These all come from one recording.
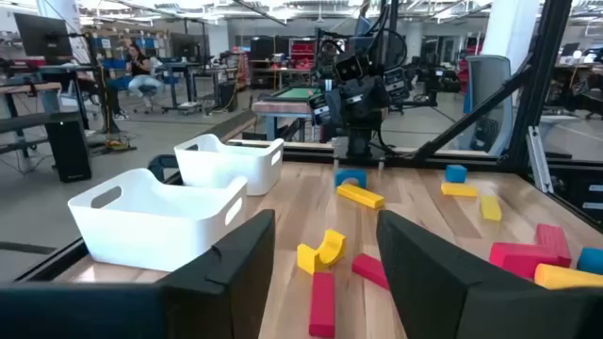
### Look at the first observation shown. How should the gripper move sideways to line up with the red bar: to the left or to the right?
right

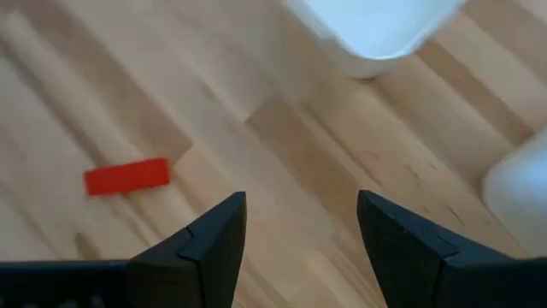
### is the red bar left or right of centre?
left

